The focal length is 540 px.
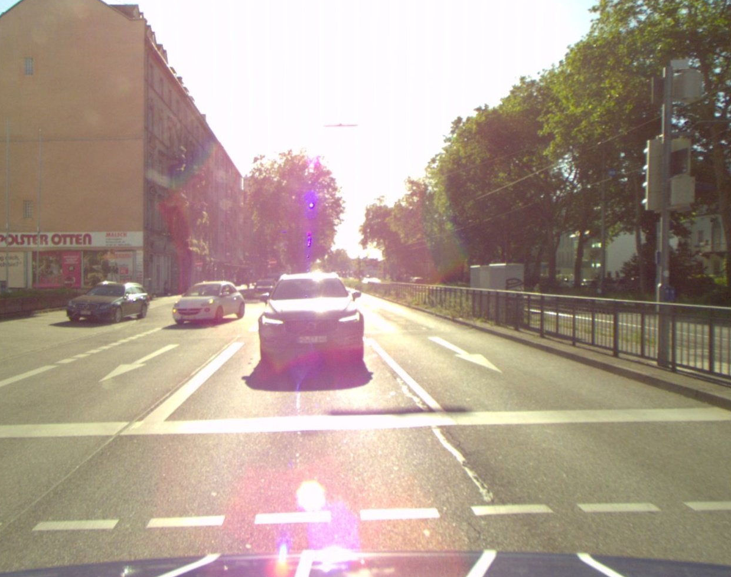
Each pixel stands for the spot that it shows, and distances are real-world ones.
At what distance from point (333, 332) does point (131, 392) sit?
3.56 metres

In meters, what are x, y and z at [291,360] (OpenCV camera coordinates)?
(-1.57, 1.46, 10.77)

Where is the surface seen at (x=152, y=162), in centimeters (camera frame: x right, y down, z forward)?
(-1561, -910, 3718)

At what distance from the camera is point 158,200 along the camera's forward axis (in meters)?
38.0

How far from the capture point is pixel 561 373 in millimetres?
9239

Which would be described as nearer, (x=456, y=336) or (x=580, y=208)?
(x=456, y=336)

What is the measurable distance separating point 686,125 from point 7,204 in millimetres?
43241

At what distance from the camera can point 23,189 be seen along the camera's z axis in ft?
115

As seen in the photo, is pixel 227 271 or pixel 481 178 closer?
pixel 481 178

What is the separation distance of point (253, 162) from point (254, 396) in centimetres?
7084

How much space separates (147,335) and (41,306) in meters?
9.15

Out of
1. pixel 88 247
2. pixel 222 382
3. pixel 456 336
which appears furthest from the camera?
pixel 88 247

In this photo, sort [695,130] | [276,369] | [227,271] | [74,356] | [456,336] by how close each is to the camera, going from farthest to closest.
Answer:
[227,271] → [695,130] → [456,336] → [74,356] → [276,369]

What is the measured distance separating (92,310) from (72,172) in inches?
836

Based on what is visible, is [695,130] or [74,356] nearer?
[74,356]

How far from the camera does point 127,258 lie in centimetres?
3513

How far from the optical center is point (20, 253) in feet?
115

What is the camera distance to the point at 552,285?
160 feet

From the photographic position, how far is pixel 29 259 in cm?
3523

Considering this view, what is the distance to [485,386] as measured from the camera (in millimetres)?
8183

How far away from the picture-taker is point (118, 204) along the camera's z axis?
3511 centimetres

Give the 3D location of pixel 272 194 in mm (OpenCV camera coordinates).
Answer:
(-12793, -12336, 69827)

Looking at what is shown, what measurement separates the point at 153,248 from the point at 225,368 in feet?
98.7
